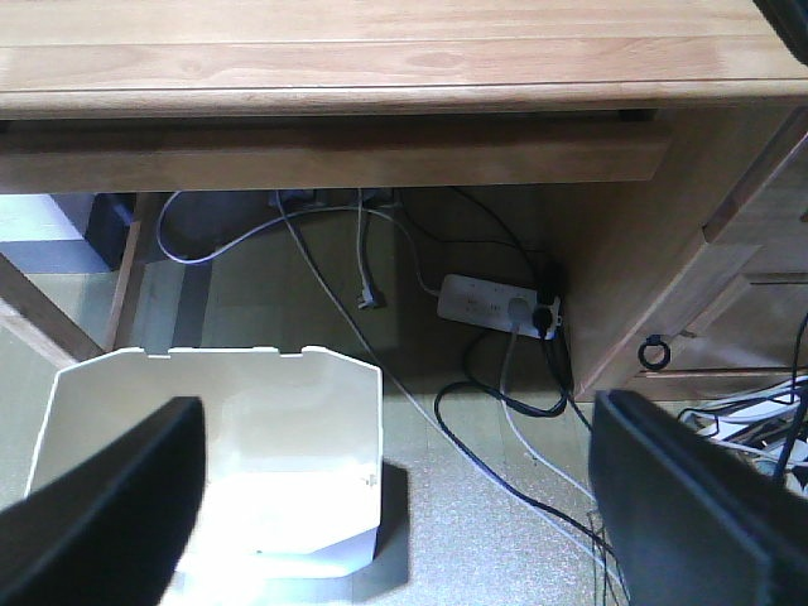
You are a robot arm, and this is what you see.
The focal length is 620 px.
1. For the dark monitor @ 705,533, what's the left/right correction for the gripper? (Unit: inches)
It's 1.5in right.
